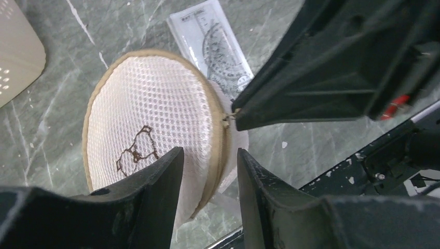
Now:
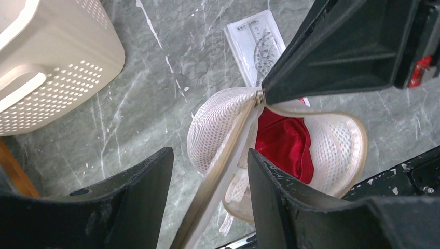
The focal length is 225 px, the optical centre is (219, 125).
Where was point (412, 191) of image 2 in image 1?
[366, 179]
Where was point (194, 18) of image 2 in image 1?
[130, 7]
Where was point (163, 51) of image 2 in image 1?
[95, 47]
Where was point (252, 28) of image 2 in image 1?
[199, 19]
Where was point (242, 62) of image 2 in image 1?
[190, 57]
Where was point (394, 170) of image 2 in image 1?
[349, 161]
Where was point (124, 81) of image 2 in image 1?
[48, 84]
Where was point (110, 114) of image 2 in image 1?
[32, 125]
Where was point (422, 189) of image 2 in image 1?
[374, 176]
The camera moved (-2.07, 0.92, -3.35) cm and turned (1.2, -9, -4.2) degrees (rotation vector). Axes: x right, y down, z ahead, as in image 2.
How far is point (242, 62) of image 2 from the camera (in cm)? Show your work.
Same point in image 1: (190, 57)
Lens distortion: small
With the camera's turn undone = (190, 57) rotated by (-1.2, 9, 4.2) degrees = (230, 62)
Disparity in x = 230 - 242 = -12 px
Pixels from centre = 230 - 219 = 11 px
Depth = (focal length * move right - pixels from centre * move ahead) / disparity = (225 * (-2.07) - 11 * (-3.35)) / (-12) = (-465.75 - (-36.85)) / (-12) = -428.9 / (-12) = 35.7 cm
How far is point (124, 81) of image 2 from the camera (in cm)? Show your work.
Same point in image 1: (48, 84)
Lens distortion: small
With the camera's turn undone = (48, 84) rotated by (-1.2, 9, 4.2) degrees = (101, 83)
Disparity in x = 101 - 124 = -23 px
Pixels from centre = 101 - 219 = -118 px
Depth = (focal length * move right - pixels from centre * move ahead) / disparity = (225 * (-2.07) - (-118) * (-3.35)) / (-23) = (-465.75 - 395.3) / (-23) = -861.05 / (-23) = 37.4 cm
